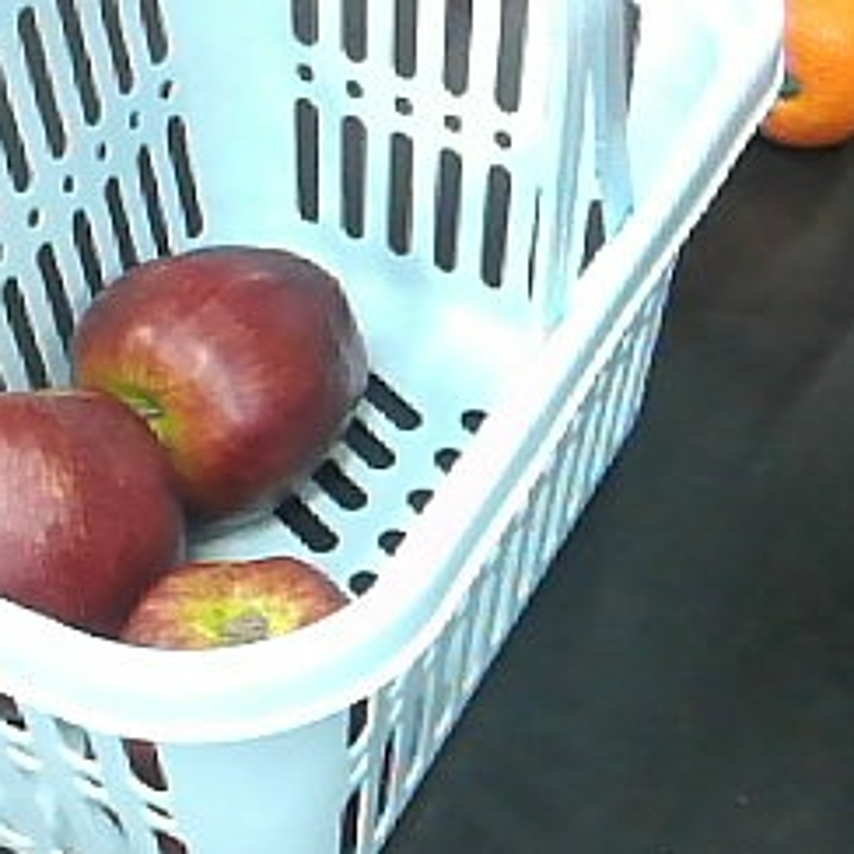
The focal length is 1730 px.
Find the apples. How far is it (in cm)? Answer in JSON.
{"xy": [222, 369], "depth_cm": 45.3}
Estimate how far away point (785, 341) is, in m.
0.584
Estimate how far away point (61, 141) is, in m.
0.520
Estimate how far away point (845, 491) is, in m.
0.542
